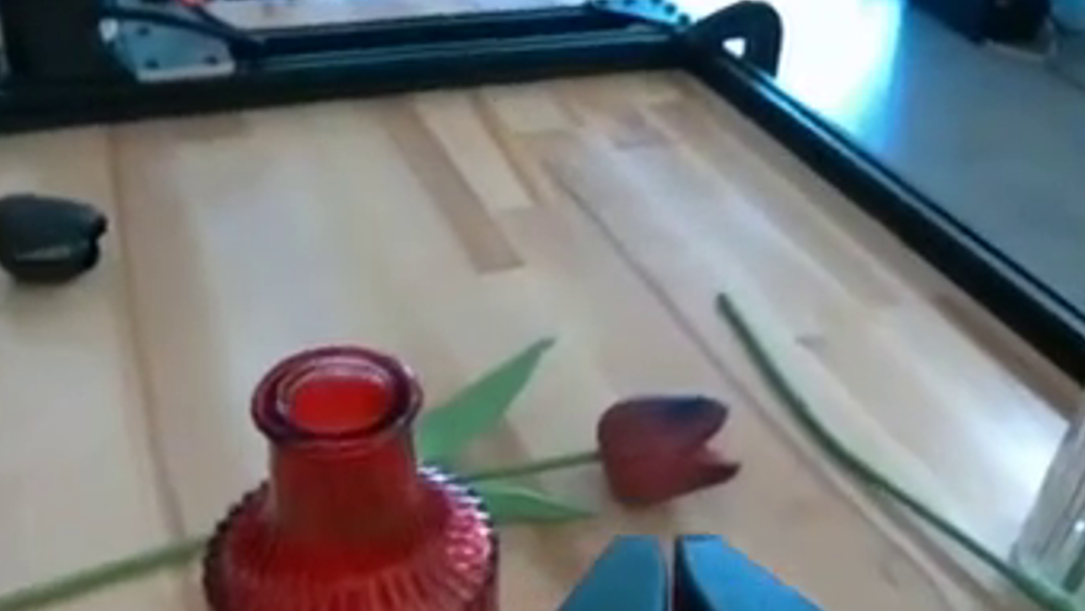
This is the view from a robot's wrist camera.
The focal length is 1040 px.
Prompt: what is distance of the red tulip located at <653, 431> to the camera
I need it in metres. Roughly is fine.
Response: 0.33 m

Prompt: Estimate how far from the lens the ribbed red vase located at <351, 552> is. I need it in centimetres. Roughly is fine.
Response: 19 cm

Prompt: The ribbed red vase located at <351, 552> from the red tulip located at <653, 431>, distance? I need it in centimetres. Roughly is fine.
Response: 16 cm

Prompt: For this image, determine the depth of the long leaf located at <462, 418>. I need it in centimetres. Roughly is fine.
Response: 35 cm

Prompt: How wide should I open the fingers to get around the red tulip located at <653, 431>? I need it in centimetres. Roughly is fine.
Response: 3 cm

